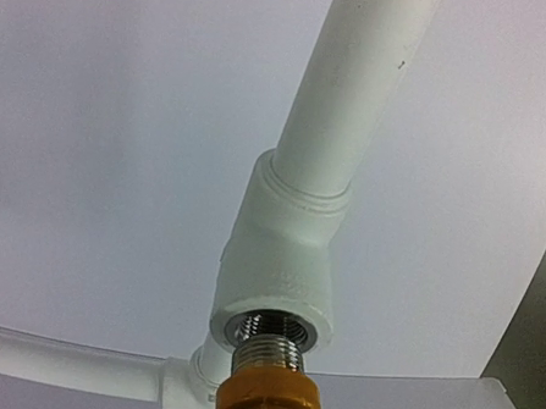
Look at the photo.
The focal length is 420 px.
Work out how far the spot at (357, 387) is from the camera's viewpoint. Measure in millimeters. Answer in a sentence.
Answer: The camera is 609 millimeters from the spot at (357, 387).
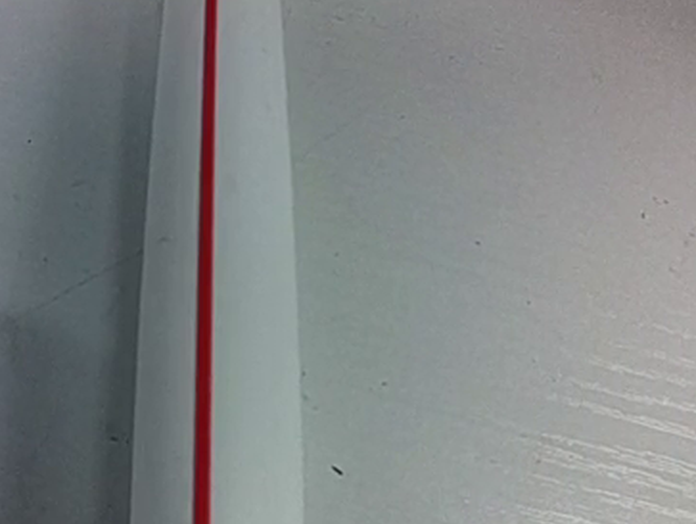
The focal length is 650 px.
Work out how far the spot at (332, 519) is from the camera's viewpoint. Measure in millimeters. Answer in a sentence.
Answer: The camera is 102 millimeters from the spot at (332, 519).
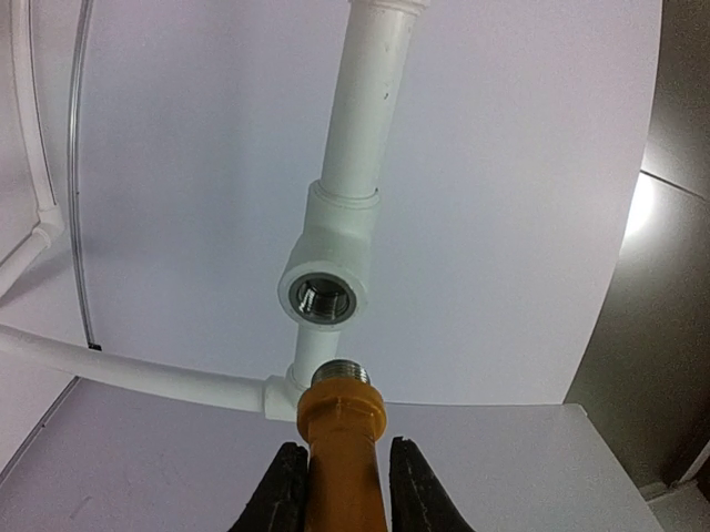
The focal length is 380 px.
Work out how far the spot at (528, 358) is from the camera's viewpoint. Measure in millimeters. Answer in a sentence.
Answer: The camera is 637 millimeters from the spot at (528, 358).
